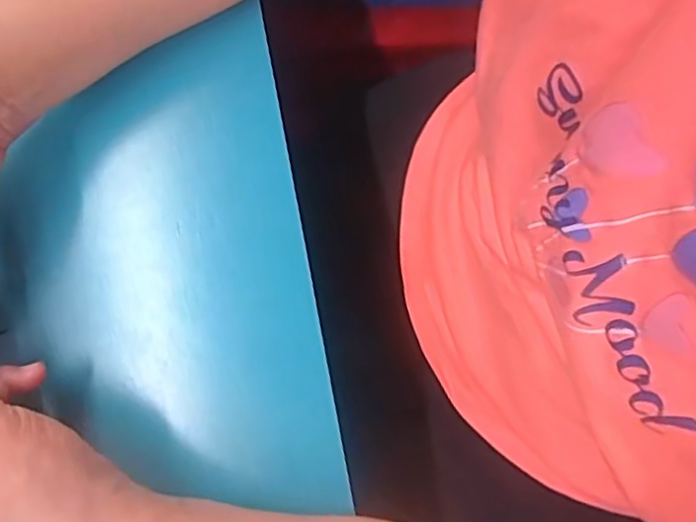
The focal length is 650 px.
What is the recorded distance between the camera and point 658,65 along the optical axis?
0.226 meters

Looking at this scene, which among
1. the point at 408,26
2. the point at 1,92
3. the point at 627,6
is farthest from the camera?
the point at 408,26

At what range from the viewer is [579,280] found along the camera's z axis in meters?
0.270

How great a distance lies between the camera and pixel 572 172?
0.860 feet

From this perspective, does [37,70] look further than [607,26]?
Yes

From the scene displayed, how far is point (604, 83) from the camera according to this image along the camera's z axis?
250 mm

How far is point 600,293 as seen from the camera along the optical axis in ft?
0.878

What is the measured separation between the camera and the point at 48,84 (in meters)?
0.278

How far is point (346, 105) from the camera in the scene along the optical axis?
0.688 meters

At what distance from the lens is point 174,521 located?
0.251 meters

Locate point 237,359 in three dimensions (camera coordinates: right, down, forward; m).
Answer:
(-0.056, 0.048, 0.322)

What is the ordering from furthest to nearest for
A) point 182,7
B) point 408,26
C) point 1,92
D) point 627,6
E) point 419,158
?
1. point 408,26
2. point 419,158
3. point 182,7
4. point 1,92
5. point 627,6

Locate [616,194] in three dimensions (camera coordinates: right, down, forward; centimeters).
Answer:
(9.3, -2.4, 24.8)

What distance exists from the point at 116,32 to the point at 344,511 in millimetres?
241

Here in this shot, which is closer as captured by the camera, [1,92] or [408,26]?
[1,92]

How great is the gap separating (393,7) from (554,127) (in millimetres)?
376

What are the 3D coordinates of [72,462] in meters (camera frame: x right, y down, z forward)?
(-0.104, 0.076, 0.239)

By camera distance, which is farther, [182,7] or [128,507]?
[182,7]

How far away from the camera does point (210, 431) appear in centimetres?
30.7

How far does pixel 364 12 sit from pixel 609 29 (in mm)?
434

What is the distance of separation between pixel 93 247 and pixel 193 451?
111mm

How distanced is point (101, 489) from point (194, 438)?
65 mm

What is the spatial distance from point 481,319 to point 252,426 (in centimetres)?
18.0
